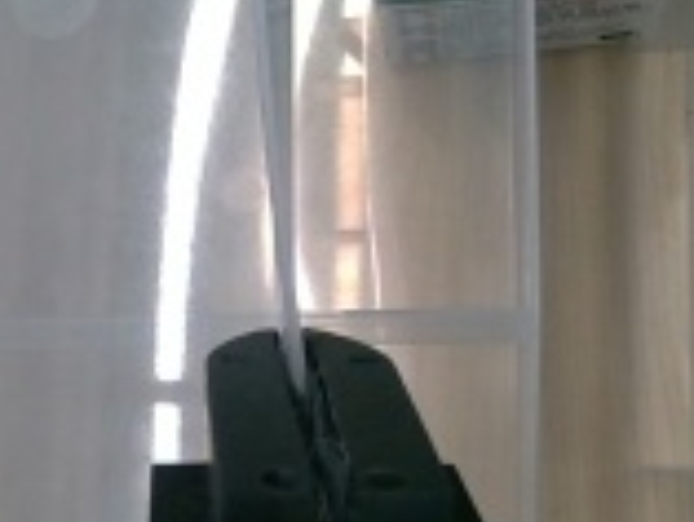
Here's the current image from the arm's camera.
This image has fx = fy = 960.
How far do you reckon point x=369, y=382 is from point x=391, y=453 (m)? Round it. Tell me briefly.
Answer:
About 0.02 m apart.
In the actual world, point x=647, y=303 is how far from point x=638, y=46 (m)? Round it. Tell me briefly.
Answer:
Around 0.07 m, point to point.
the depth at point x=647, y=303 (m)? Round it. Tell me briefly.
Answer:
Depth: 0.29 m.
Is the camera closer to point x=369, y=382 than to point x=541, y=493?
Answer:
Yes.
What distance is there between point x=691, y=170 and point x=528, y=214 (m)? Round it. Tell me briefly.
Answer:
Around 0.05 m, point to point.
